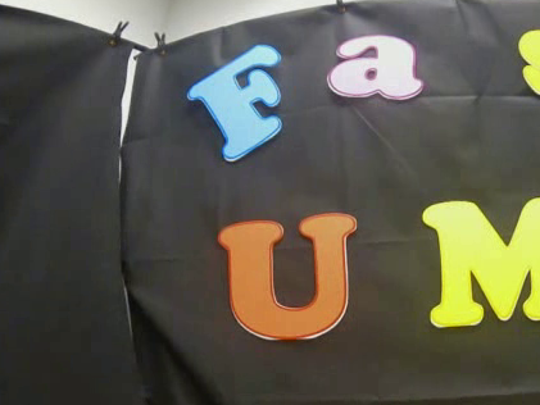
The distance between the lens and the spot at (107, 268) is 34.6 inches.
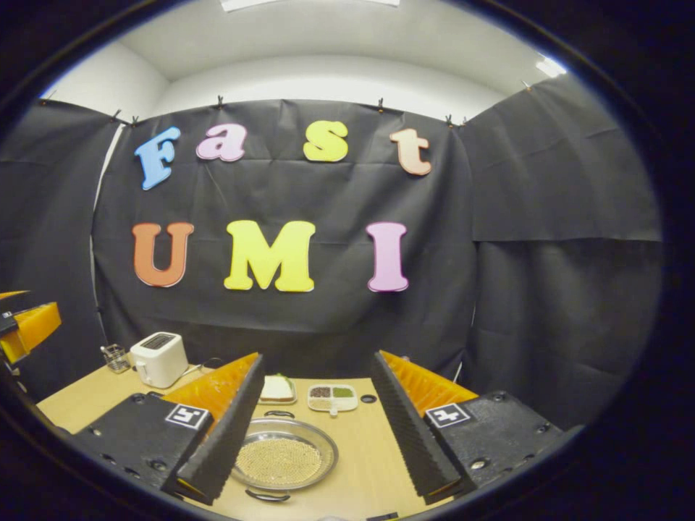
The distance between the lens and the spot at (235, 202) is 32.8 inches.
